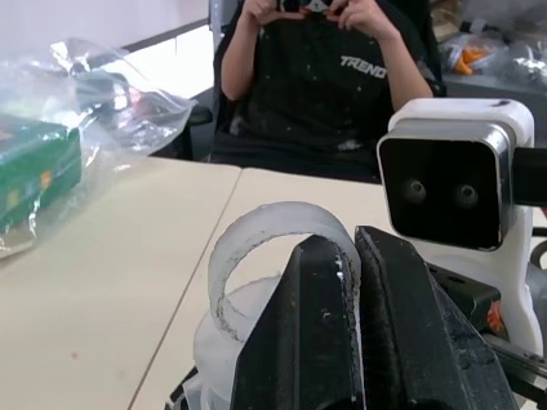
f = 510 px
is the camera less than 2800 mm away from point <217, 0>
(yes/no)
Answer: Yes
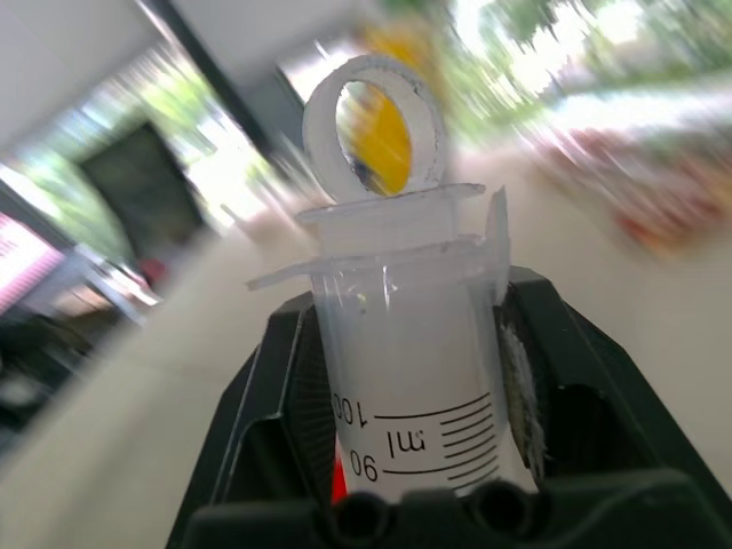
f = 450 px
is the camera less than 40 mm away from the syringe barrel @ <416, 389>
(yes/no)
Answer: No
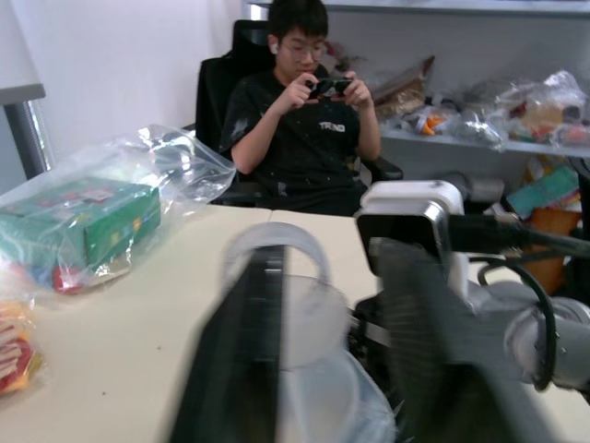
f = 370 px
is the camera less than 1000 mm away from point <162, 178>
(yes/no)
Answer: Yes
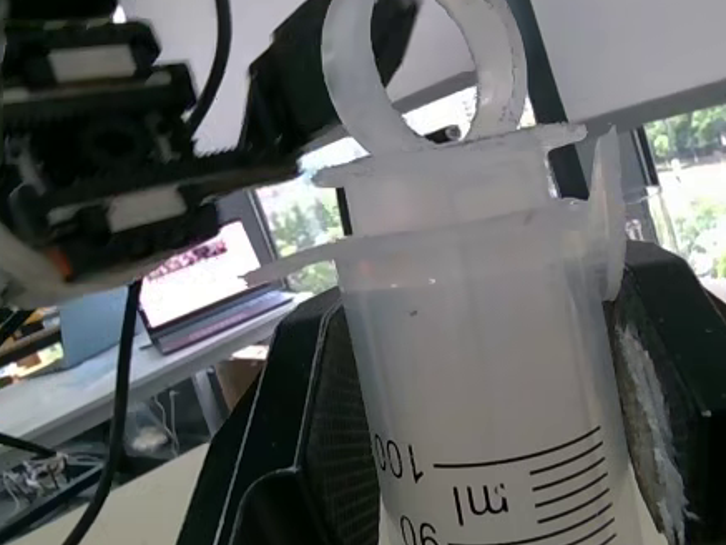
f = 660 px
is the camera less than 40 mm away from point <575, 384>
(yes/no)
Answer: No
